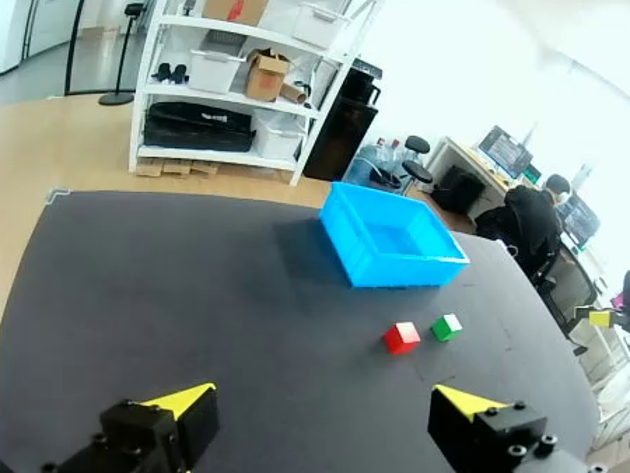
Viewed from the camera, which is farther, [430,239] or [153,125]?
[153,125]

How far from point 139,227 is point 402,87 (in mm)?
2429

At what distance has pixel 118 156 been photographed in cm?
158.8

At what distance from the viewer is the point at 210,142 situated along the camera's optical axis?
1.691 m

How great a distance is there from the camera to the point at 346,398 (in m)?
0.275

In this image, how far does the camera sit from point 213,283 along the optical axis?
32.7 centimetres

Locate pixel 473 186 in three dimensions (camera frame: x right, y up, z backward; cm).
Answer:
(166.0, 58.0, -277.6)

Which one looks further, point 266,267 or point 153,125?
point 153,125

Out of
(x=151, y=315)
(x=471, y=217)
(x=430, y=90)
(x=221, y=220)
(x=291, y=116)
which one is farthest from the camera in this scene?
(x=471, y=217)

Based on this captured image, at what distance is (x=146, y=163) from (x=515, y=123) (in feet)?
11.935

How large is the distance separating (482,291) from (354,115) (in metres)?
1.718

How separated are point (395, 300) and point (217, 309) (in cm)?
26.0

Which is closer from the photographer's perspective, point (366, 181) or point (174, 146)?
point (174, 146)

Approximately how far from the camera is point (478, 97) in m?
2.403

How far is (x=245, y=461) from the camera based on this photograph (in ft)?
0.631

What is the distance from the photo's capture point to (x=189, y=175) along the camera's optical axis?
66.62 inches

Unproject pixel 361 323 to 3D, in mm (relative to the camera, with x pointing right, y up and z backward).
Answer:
(61, -112, -365)

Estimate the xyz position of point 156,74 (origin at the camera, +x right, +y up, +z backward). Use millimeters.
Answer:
(-916, 986, -1358)

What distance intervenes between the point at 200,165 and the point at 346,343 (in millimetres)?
1696

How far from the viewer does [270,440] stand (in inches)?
8.48

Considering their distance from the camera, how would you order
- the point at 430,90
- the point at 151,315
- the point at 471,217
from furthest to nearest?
the point at 471,217, the point at 430,90, the point at 151,315

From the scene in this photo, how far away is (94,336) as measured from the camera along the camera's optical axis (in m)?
0.214

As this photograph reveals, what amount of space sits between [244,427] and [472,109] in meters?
3.163
